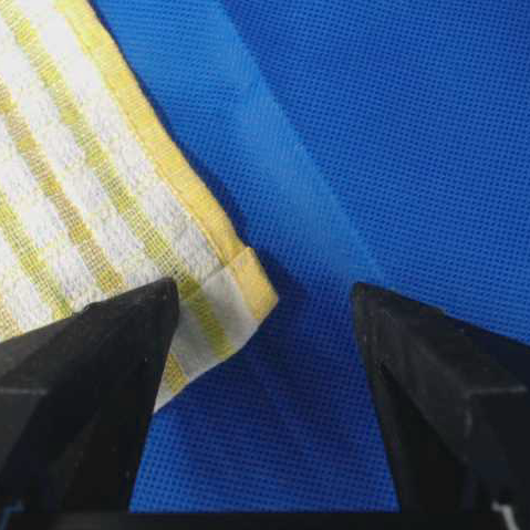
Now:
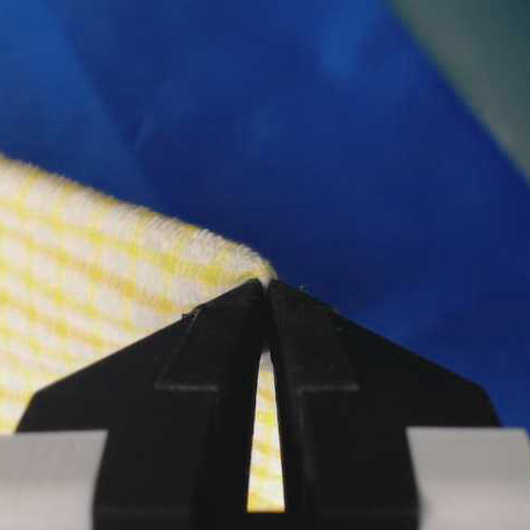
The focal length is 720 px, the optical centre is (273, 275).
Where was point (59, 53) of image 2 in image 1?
out of view
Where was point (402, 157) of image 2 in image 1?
out of view
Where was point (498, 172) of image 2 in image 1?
out of view
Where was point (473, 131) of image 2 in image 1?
out of view
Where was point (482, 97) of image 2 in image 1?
out of view
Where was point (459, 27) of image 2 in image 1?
out of view
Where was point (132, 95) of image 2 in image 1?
out of view
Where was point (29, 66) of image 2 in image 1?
out of view
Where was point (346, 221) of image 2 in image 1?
out of view
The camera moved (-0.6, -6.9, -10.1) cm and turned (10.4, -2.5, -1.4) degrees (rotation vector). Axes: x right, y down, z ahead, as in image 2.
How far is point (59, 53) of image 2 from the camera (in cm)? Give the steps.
Same point in image 1: out of view, so can't triangulate
Estimated depth ~ 35.8 cm
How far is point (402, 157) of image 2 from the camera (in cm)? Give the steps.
Same point in image 1: out of view, so can't triangulate
Estimated depth ~ 32.9 cm
